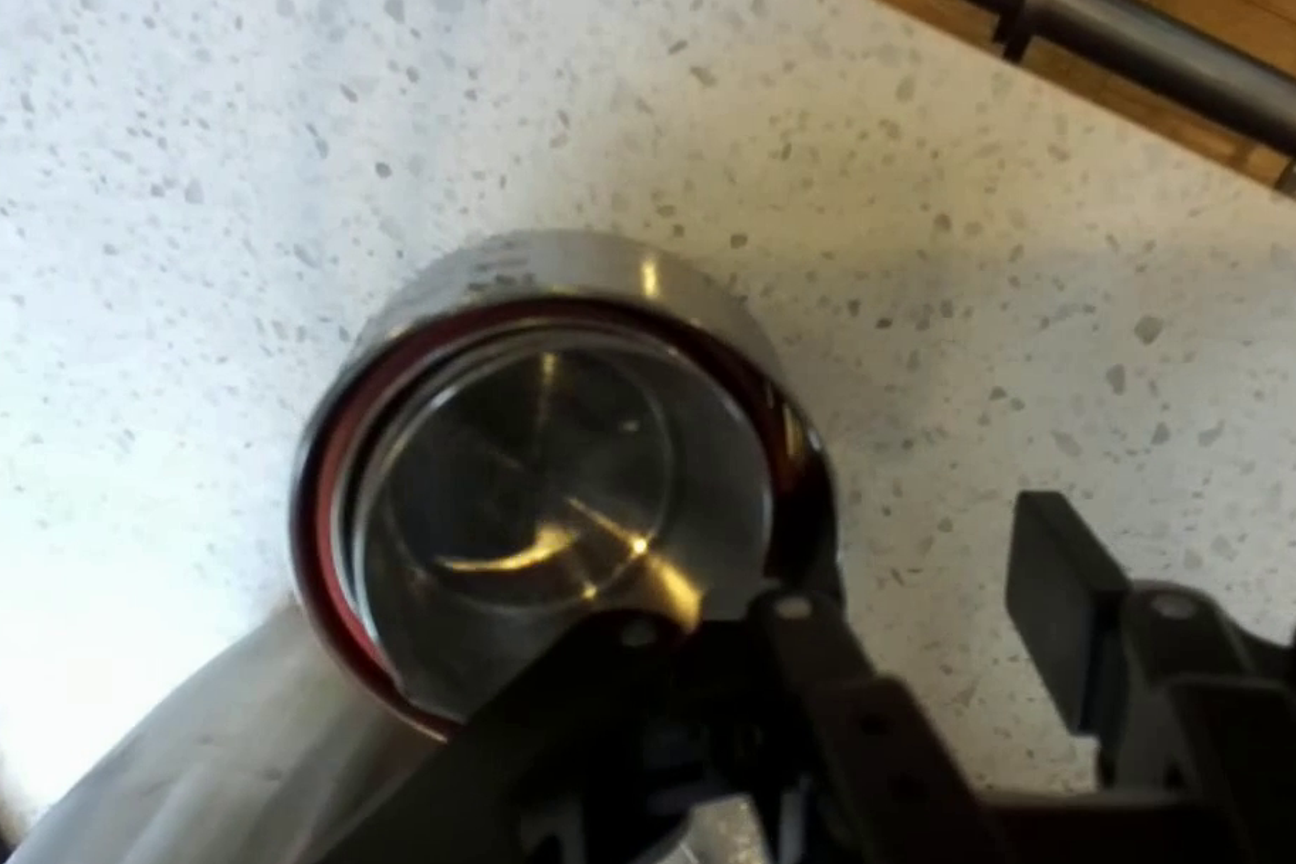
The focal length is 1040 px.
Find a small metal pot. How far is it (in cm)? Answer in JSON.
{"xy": [564, 458], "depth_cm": 15.8}
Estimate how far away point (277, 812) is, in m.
0.18
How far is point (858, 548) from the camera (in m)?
0.21
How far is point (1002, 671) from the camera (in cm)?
21.8
